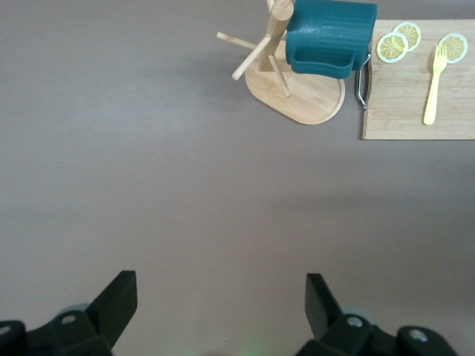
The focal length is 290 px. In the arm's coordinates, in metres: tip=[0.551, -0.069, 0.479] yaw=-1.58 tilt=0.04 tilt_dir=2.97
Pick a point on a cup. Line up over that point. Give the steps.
Cup: pixel (329, 33)
Spot straight below the gripper: (236, 180)
Error right in the picture ≈ 0.117 m
Error up in the picture ≈ 0.208 m
Picture right, in the arm's axes = (cos(yaw), sin(yaw)) = (cos(-1.58), sin(-1.58)) = (-0.009, -1.000)
Picture up, in the arm's axes = (-sin(yaw), cos(yaw)) = (1.000, -0.009)
Move = error right × picture right + error up × picture up = 0.117 × (-0.009, -1.000) + 0.208 × (1.000, -0.009) = (0.207, -0.119) m
New position = tip + move = (0.551, -0.069) + (0.207, -0.119) = (0.758, -0.188) m
Length of the move = √(0.207² + (-0.119)²) = 0.239 m
Already lined up (within 0.02 m)? 0.239 ≥ 0.02, so no
